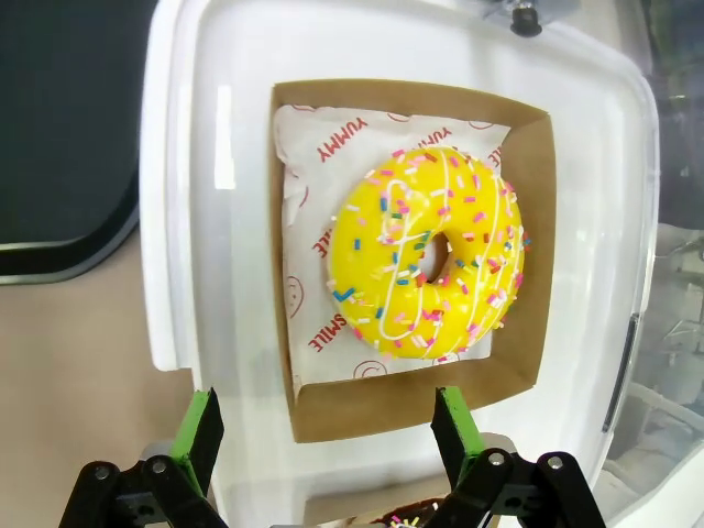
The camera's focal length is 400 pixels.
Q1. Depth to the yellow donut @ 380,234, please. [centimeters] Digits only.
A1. 14.5

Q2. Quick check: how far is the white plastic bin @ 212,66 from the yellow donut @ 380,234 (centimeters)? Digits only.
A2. 9.7

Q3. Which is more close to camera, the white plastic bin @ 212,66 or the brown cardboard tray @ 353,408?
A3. white plastic bin

